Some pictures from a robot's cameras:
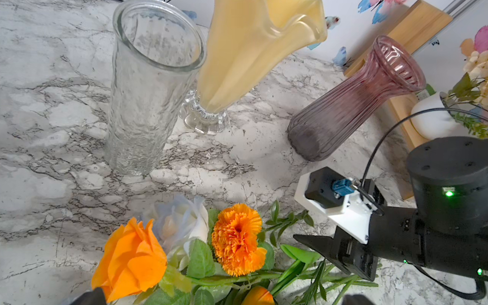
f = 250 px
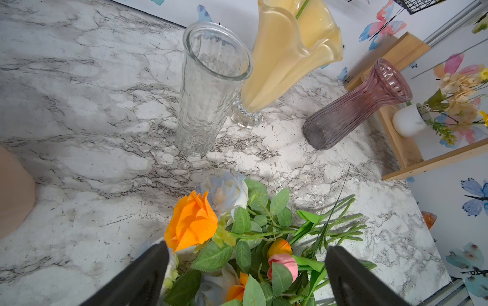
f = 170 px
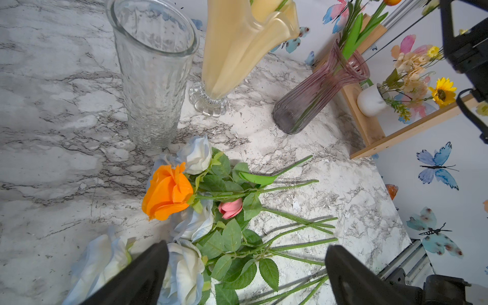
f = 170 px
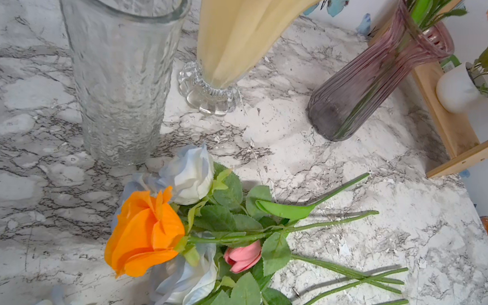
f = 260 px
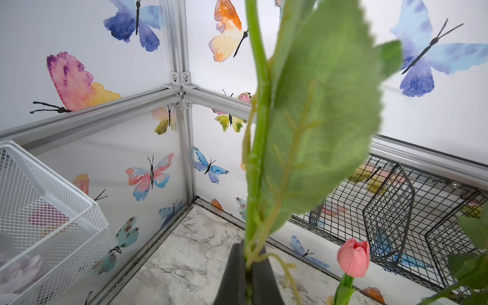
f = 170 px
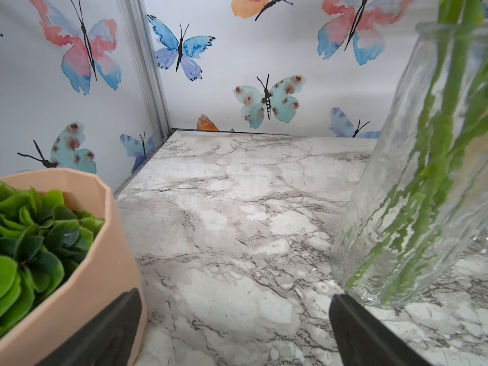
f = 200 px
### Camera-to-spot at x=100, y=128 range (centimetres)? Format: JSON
{"estimate_cm": 35.5}

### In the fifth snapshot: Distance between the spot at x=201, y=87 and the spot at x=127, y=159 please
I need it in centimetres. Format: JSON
{"estimate_cm": 25.1}

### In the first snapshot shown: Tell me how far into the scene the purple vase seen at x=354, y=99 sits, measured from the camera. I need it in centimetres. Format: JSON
{"estimate_cm": 41.0}

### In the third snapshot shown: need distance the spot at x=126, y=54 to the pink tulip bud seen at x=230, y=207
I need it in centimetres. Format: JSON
{"estimate_cm": 20.5}

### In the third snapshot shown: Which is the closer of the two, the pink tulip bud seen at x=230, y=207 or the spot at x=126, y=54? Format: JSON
{"estimate": "spot at x=126, y=54"}

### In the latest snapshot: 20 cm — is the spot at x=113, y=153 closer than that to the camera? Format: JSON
{"estimate": false}

